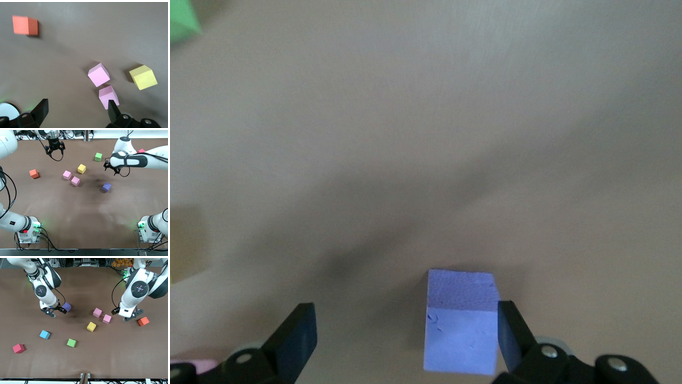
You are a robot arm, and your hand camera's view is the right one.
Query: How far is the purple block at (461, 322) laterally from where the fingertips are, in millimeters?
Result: Right by 36 mm.
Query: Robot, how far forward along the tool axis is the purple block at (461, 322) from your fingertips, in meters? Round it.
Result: Approximately 0.06 m.
